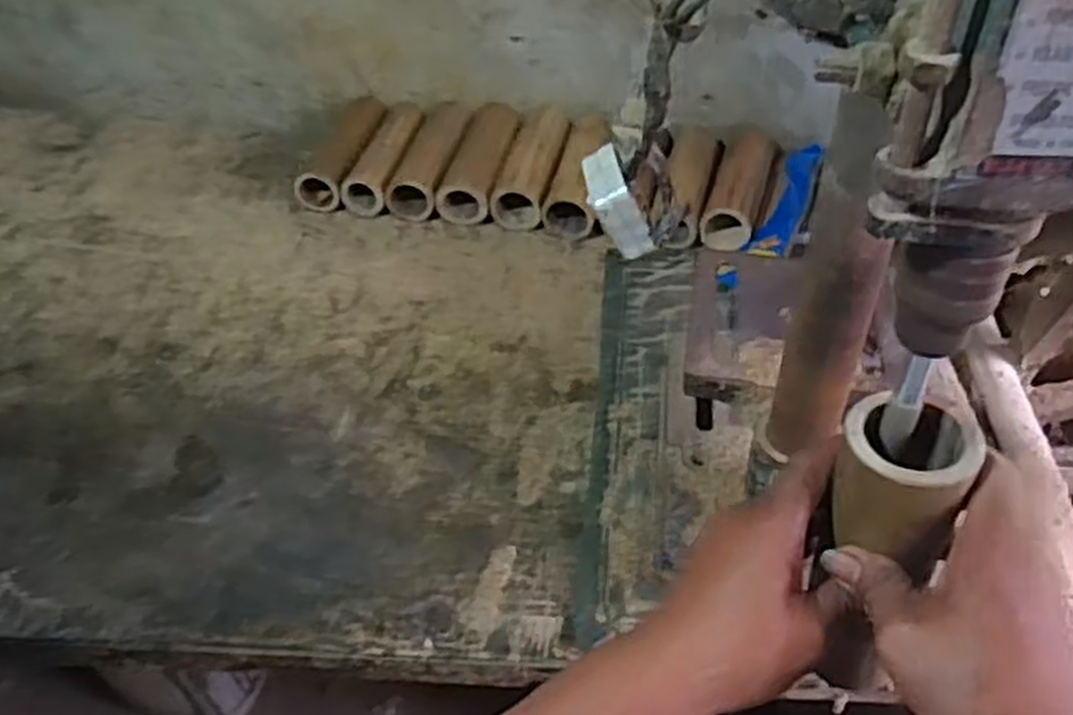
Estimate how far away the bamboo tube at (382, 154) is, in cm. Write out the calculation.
Opposite edges: (402, 103), (356, 215)
Real span: about 14.1 cm
Span in pixels = sqrt((402 - 356)^2 + (215 - 103)^2) = 121 px
Focal length: about 890 px
Depth = focal length * real span / span in pixels = 890 * 14.1 / 121 = 103.7 cm
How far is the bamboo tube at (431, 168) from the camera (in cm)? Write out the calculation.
Opposite edges: (450, 103), (402, 220)
Real span: about 14.9 cm
Span in pixels = sqrt((450 - 402)^2 + (220 - 103)^2) = 126 px
Depth = focal length * real span / span in pixels = 890 * 14.9 / 126 = 105.2 cm
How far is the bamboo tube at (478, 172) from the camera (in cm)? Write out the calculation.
Opposite edges: (497, 103), (455, 226)
Real span: about 15.1 cm
Span in pixels = sqrt((497 - 455)^2 + (226 - 103)^2) = 130 px
Depth = focal length * real span / span in pixels = 890 * 15.1 / 130 = 103.4 cm
